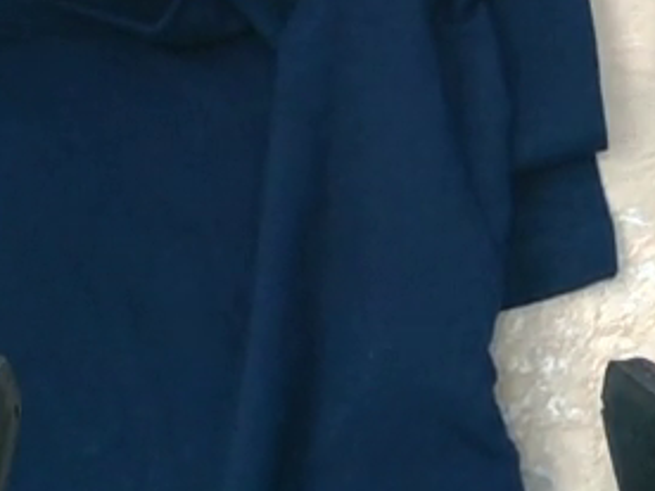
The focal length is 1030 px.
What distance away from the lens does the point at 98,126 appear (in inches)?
15.72

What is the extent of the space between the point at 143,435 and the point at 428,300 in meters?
0.117

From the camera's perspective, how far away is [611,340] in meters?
0.338

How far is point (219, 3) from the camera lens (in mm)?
382

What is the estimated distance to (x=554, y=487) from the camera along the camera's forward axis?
13.18 inches

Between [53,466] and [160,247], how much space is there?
86 mm

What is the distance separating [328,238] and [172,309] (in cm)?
7.1

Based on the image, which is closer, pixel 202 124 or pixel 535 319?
pixel 535 319

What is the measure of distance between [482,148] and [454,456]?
0.099 meters

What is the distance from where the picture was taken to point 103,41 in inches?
15.96

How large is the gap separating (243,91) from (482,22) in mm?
93

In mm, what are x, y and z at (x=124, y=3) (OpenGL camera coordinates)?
(-79, 95, -395)

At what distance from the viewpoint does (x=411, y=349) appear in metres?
0.330

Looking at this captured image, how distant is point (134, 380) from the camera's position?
0.376m

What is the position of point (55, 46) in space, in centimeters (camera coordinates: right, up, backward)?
(-11.0, 8.1, -41.0)

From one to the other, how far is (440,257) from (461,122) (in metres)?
0.049

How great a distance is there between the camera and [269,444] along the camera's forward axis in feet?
1.104

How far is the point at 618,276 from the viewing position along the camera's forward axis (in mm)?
341

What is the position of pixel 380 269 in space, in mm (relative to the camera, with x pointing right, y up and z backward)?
(17, -7, -336)

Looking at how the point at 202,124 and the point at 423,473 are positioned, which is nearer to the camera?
the point at 423,473

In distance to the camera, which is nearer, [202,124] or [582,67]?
[582,67]
